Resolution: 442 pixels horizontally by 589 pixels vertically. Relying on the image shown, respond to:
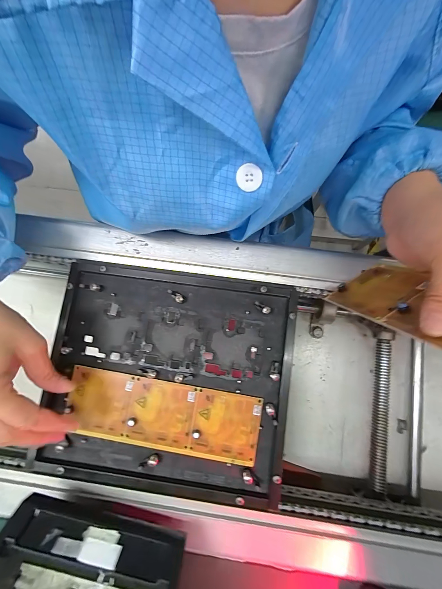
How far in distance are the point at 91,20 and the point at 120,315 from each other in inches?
9.67

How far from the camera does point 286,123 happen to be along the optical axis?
179 mm

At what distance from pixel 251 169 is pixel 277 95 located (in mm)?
51

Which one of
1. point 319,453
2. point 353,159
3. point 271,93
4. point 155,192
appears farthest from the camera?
point 319,453

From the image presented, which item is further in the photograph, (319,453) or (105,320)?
(319,453)

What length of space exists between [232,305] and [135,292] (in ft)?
0.392

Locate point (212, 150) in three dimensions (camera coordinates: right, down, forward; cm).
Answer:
(-0.7, -10.7, 19.1)

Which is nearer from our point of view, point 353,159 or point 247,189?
point 247,189

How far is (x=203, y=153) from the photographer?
0.633ft

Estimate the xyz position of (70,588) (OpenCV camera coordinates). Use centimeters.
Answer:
(-14.2, 27.9, 23.7)

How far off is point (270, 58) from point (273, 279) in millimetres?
196

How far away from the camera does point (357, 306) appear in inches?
9.38

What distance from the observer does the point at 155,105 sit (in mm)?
170

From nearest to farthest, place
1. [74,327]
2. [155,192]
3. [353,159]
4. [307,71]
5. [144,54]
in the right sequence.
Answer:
[144,54] → [307,71] → [155,192] → [353,159] → [74,327]

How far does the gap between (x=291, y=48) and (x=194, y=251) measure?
0.192 metres

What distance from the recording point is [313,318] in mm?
395

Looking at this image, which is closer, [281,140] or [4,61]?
[4,61]

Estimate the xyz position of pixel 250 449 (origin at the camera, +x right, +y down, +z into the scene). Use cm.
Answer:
(3.1, 16.6, 27.0)

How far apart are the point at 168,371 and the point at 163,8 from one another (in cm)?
28.3

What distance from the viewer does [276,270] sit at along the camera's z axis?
30.0cm

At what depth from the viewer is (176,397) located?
28.0cm

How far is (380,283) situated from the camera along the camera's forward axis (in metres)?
0.250

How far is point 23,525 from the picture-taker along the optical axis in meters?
0.216
